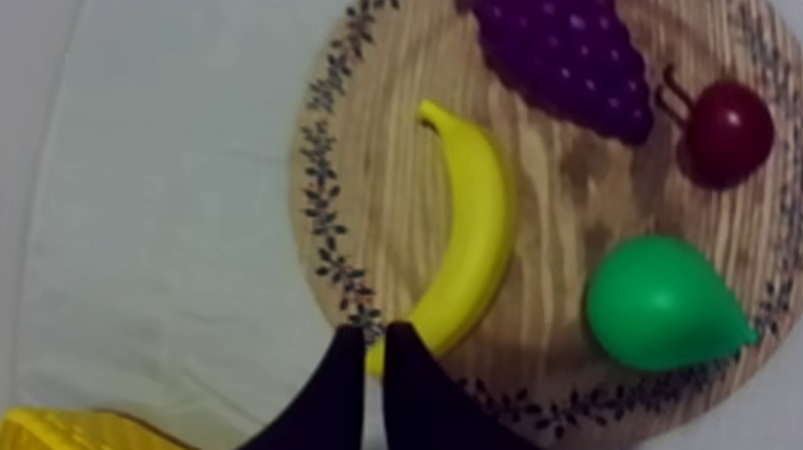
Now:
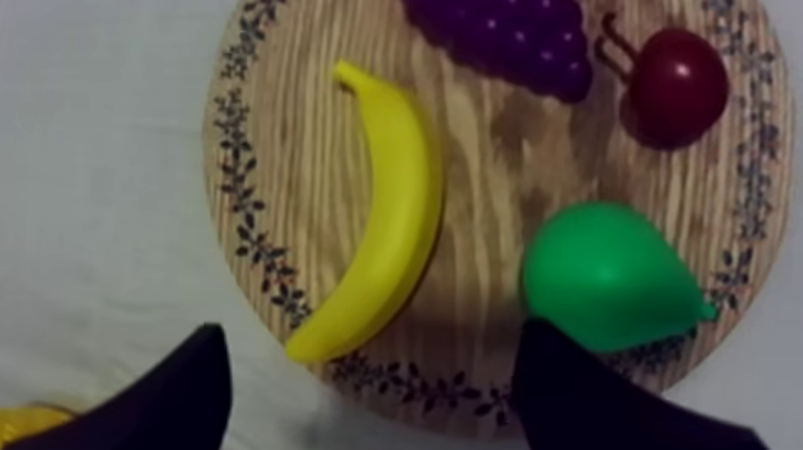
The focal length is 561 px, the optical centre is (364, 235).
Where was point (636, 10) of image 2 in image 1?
[692, 61]
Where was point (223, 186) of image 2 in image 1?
[306, 210]
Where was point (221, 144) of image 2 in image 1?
[307, 171]
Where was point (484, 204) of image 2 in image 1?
[551, 236]
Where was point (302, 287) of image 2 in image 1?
[379, 307]
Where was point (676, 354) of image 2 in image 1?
[722, 375]
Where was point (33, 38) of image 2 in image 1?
[114, 58]
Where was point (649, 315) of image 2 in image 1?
[699, 338]
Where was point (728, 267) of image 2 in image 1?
[770, 296]
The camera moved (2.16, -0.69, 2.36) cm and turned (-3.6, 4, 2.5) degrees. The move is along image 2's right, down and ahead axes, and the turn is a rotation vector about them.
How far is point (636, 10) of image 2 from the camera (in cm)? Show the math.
In image 1: (692, 61)
Lens distortion: too large to triangulate
Depth by eye ≈ 25.6 cm
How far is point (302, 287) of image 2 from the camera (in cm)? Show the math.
In image 1: (379, 307)
Lens distortion: small
Corrected for the turn = (379, 307) rotated by (3.6, -4, -2.5) degrees = (342, 272)
Parallax in x = 342 - 302 = 40 px
Pixels from centre = 342 - 364 = -22 px
Depth = (focal length × move right - pixels from centre × move ahead) / parallax = (561 × 2.16 - (-22) × 2.36) / 40 = (1211.76 - (-51.92)) / 40 = 1263.68 / 40 = 31.6 cm
